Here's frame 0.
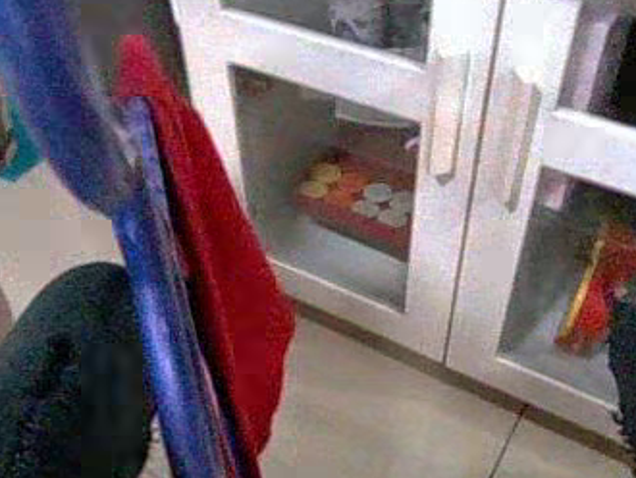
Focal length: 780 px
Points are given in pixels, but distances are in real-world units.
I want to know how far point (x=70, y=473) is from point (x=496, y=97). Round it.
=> My estimate is 67 cm.
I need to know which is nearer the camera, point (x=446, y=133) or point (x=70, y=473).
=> Closer: point (x=70, y=473)
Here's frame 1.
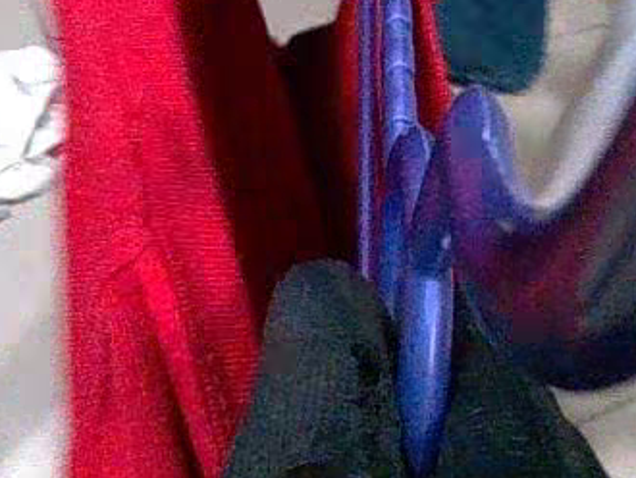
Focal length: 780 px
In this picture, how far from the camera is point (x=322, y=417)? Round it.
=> Approximately 6 cm.
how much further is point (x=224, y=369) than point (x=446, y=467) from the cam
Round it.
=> Estimated 4 cm.
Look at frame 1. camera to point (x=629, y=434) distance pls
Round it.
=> I'd say 94 cm.
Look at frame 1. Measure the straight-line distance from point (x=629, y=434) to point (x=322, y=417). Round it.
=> 98 cm
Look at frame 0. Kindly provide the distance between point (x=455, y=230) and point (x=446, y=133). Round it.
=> Somewhere around 13 cm.
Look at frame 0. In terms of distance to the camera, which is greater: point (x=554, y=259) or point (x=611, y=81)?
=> That would be point (x=554, y=259).
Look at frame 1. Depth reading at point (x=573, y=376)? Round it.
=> Its depth is about 6 cm.
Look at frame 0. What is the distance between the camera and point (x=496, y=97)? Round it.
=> 70 cm.
